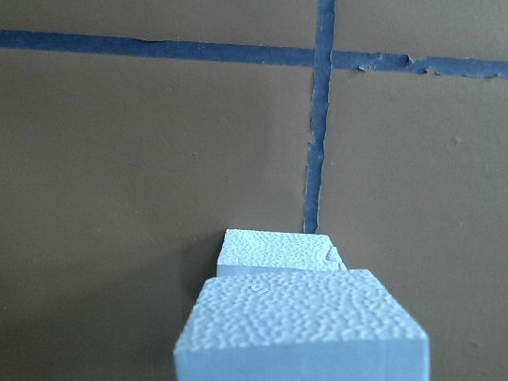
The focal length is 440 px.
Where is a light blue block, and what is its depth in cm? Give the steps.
Pixel: (284, 331)
Edge pixels: (183, 331), (424, 331)
Span in pixels = 424 - 183 = 241 px
Physical span ~ 6.3 cm
Distance = focal length * physical span / span in pixels = 440 * 6.3 / 241 = 11.5 cm
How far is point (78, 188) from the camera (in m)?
0.247
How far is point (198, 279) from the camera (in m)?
0.255
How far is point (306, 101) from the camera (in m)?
0.245
